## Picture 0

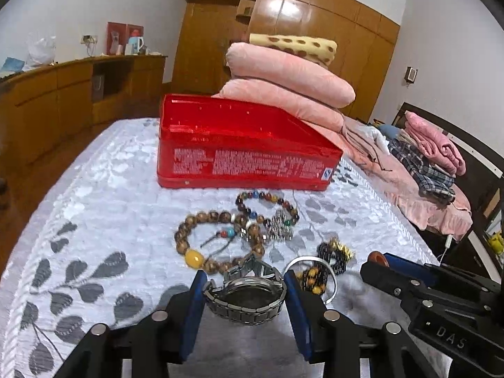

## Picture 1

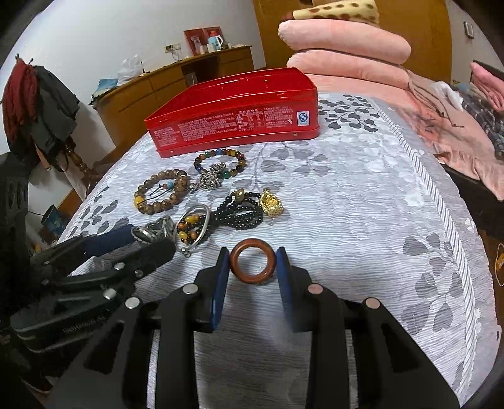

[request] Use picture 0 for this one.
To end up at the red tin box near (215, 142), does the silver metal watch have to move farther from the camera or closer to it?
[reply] farther
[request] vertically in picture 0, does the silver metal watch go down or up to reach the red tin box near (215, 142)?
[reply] up
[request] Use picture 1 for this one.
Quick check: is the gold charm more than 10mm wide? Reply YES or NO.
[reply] YES
